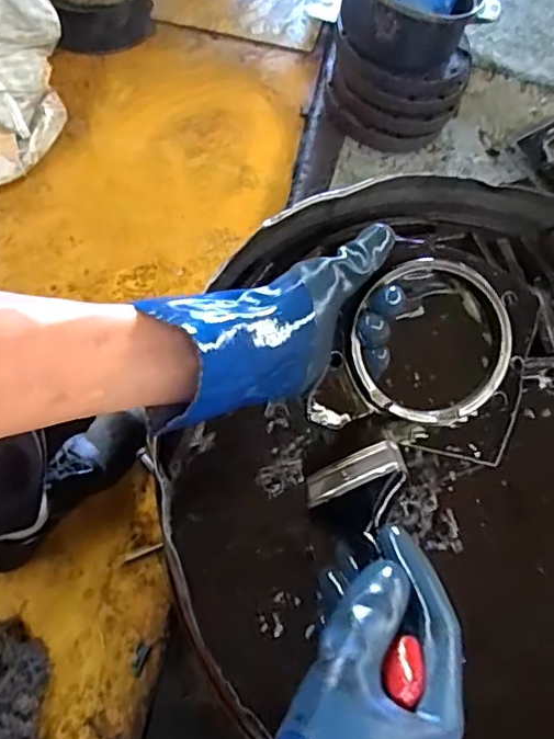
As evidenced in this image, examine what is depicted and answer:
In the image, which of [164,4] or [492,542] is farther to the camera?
[164,4]

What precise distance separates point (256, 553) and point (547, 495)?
269 millimetres

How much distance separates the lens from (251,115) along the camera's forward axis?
123.8cm

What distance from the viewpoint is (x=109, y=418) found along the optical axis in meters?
0.881

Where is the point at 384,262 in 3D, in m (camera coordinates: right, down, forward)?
(0.078, -0.078, 0.443)

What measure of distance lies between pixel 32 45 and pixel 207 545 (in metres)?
1.043

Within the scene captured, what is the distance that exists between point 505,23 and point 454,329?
3.802 ft

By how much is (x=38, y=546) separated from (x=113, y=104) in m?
0.848

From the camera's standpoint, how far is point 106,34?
129.0cm

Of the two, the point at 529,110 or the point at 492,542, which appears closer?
the point at 492,542

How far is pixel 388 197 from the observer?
65.4 cm

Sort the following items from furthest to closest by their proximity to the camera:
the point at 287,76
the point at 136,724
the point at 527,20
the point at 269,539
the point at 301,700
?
the point at 527,20
the point at 287,76
the point at 136,724
the point at 269,539
the point at 301,700

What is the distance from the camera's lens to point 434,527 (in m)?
0.544

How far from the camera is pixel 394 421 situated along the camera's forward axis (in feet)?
1.497

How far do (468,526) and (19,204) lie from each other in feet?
3.083

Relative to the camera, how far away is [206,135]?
1.211m

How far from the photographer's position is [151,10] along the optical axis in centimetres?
132.6

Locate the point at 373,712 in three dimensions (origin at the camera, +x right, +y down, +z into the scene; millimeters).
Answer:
(43, 153, 288)

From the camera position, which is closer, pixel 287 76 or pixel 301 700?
pixel 301 700

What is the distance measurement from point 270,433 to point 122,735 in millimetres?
455

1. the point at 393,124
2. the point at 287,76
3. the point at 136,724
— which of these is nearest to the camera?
the point at 136,724

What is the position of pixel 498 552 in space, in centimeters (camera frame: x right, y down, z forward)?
(18.9, 15.4, 53.8)

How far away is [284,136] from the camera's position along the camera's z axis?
48.09 inches
